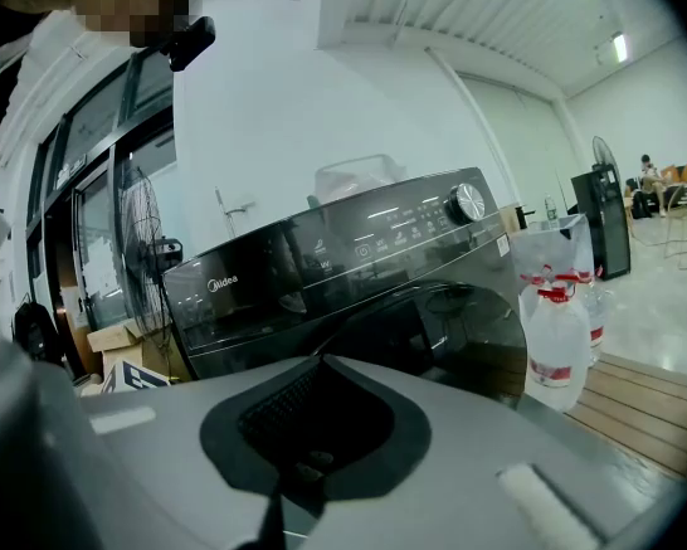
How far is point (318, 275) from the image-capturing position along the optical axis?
23.9 centimetres

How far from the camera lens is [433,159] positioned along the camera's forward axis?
1.109m

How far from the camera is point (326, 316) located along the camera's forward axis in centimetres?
24.3

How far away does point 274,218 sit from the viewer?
3.121ft

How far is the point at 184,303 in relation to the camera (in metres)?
0.220

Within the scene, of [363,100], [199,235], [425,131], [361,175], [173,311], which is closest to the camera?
[173,311]

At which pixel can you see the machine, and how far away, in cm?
[336,264], 24.1 cm

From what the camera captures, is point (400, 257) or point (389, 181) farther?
point (389, 181)

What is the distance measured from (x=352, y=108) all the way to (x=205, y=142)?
0.965 m

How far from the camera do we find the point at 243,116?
0.870 meters

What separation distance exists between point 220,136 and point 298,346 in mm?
1313

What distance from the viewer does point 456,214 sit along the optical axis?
0.904ft

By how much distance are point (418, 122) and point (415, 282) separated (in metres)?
1.423

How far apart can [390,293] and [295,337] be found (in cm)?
14.1

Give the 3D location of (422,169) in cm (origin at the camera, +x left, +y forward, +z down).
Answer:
(-51.8, 109.4, -67.1)

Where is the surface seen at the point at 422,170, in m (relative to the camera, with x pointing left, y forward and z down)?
(-0.516, 1.094, -0.662)

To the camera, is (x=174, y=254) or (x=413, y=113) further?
(x=413, y=113)

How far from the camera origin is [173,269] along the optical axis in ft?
0.708
